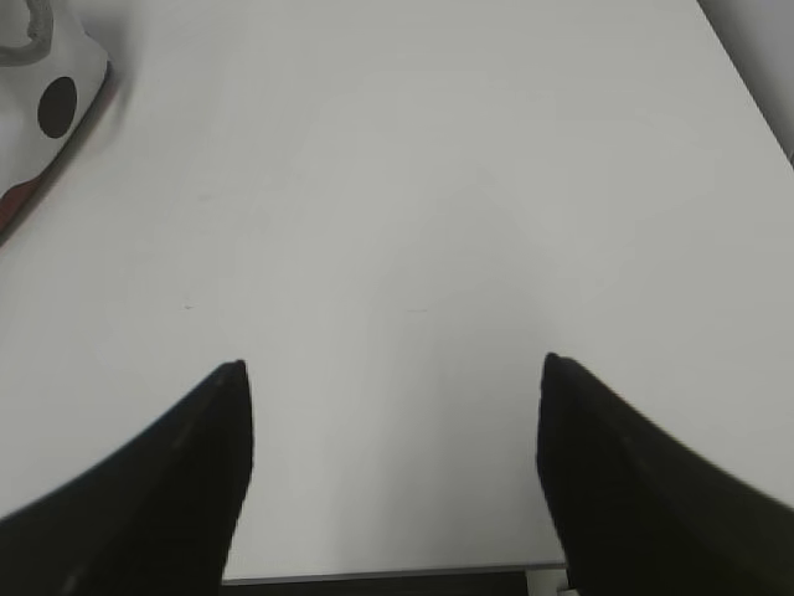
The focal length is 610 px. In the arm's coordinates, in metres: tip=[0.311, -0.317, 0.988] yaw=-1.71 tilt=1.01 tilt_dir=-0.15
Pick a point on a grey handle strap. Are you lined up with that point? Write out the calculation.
Grey handle strap: at (31, 52)
Spot straight below the gripper: (377, 572)
Offset right in the picture ≈ -0.234 m
Offset up in the picture ≈ 0.310 m
Picture right, in the arm's axes = (cos(yaw), sin(yaw)) = (cos(-1.71), sin(-1.71)) = (-0.139, -0.990)
Picture up, in the arm's axes = (-sin(yaw), cos(yaw)) = (0.990, -0.139)
Move = offset right · picture right + offset up · picture up = -0.234 · (-0.139, -0.990) + 0.310 · (0.990, -0.139) = (0.339, 0.189) m
Goal = tip + move = (0.311, -0.317) + (0.339, 0.189) = (0.650, -0.128) m
Length of the move = √(0.339² + 0.189²) = 0.388 m
Lined up (within 0.02 m)? 0.388 ≥ 0.02, so no
